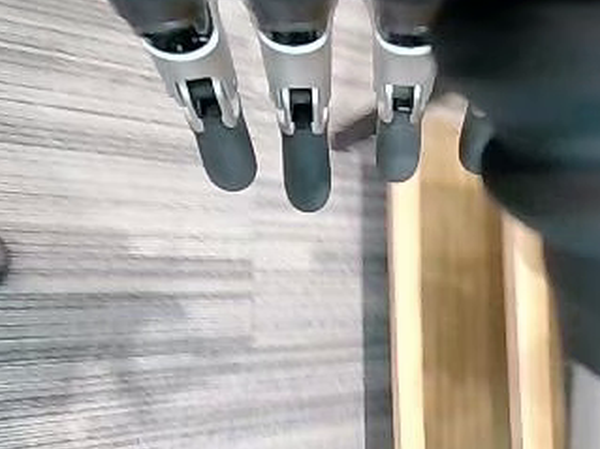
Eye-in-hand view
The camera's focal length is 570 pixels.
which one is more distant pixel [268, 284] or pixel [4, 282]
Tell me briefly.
Out of pixel [268, 284] and pixel [4, 282], the one further from the camera is pixel [268, 284].
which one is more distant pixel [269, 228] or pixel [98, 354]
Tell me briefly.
Out of pixel [269, 228] and pixel [98, 354], the one further from the camera is pixel [269, 228].
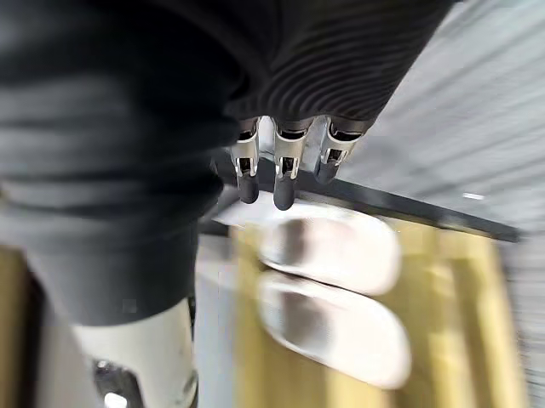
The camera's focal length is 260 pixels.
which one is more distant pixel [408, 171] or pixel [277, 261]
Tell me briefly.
Out of pixel [408, 171] and pixel [277, 261], the one further from the camera is pixel [408, 171].
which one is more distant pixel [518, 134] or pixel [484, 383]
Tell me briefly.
Out of pixel [518, 134] and pixel [484, 383], the one further from the camera is pixel [518, 134].
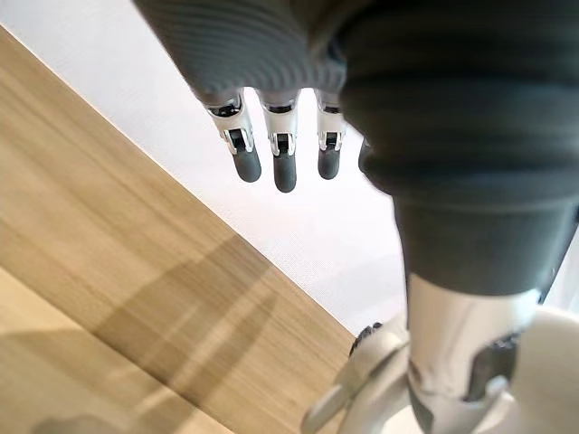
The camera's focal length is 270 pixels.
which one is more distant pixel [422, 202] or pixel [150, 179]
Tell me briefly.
Out of pixel [422, 202] and pixel [150, 179], the one further from the camera is pixel [150, 179].
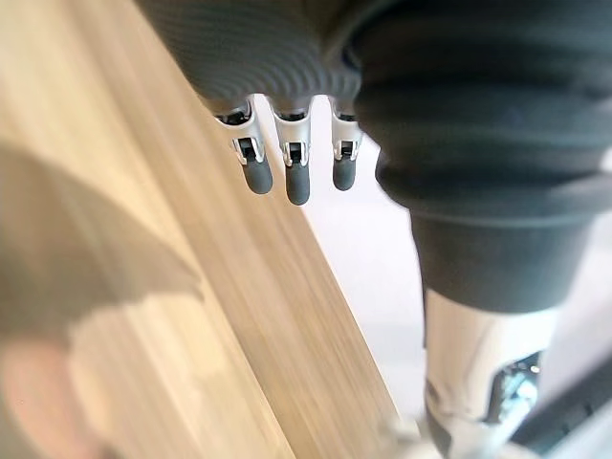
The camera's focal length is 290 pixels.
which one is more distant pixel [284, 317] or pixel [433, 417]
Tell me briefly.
Out of pixel [284, 317] and pixel [433, 417], the one further from the camera is pixel [284, 317].
